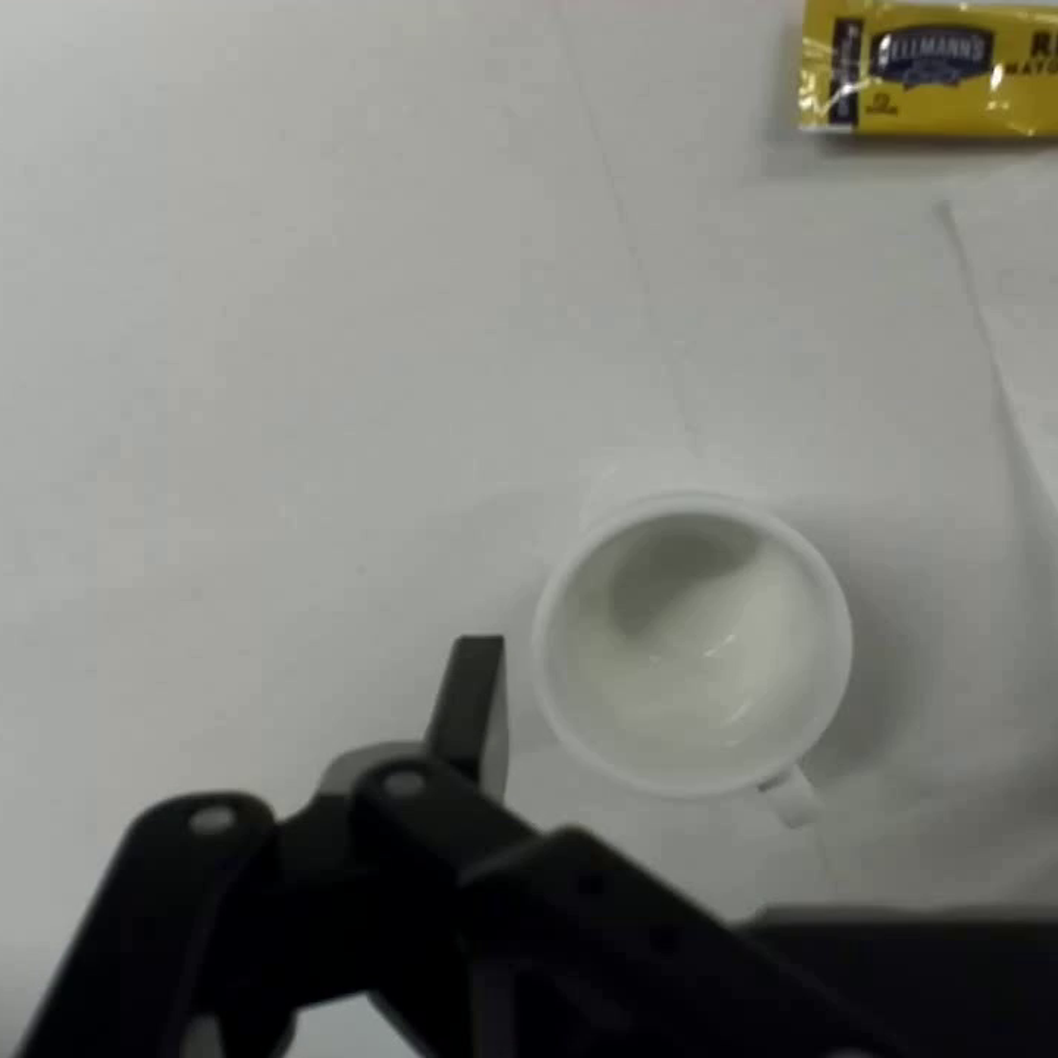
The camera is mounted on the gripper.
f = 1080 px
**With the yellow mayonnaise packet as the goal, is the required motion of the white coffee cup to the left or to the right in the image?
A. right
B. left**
A. right

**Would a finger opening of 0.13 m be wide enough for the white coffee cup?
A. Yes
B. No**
A. Yes

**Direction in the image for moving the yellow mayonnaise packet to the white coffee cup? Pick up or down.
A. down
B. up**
A. down

